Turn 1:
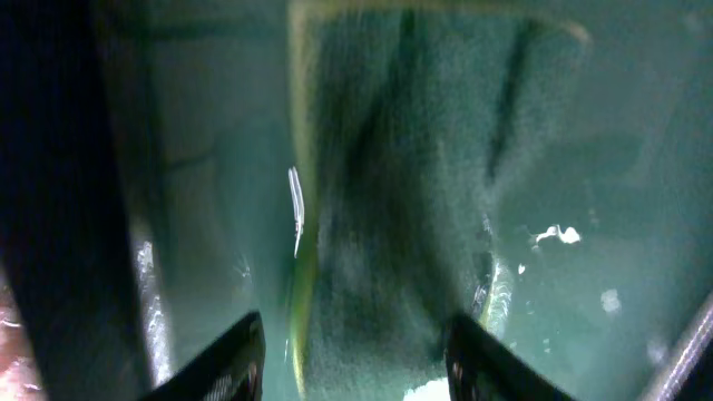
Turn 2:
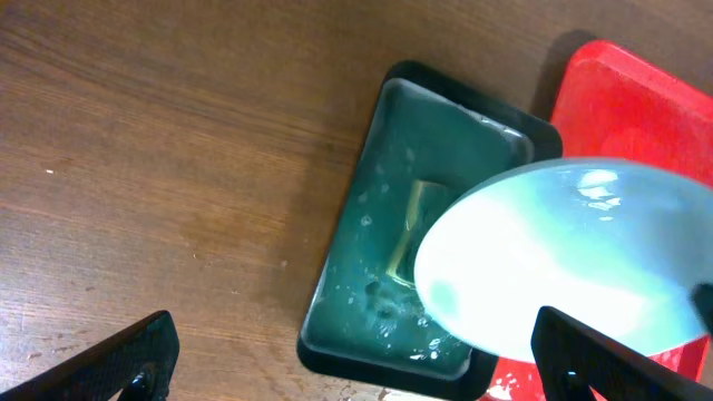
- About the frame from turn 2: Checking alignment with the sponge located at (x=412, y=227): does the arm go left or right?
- right
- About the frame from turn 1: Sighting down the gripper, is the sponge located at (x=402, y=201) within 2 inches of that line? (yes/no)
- yes
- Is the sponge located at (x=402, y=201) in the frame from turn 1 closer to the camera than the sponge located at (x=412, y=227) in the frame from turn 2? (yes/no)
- yes
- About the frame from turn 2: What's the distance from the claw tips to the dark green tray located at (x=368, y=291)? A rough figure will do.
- 10 inches
